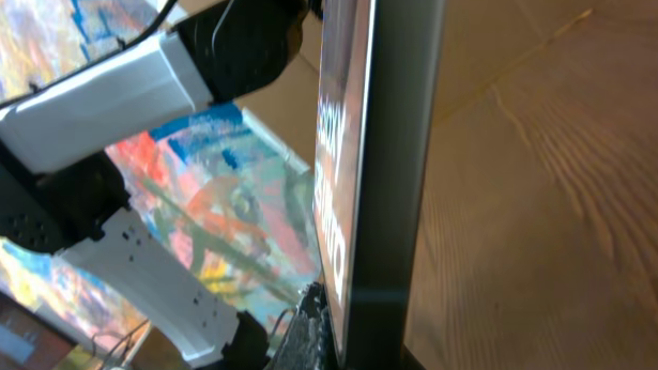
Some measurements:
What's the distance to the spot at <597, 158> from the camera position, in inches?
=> approximately 15.9 inches
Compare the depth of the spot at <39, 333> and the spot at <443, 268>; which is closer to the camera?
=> the spot at <443, 268>
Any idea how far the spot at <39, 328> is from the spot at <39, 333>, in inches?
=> approximately 0.8 inches
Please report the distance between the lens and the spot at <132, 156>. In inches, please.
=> approximately 39.5 inches
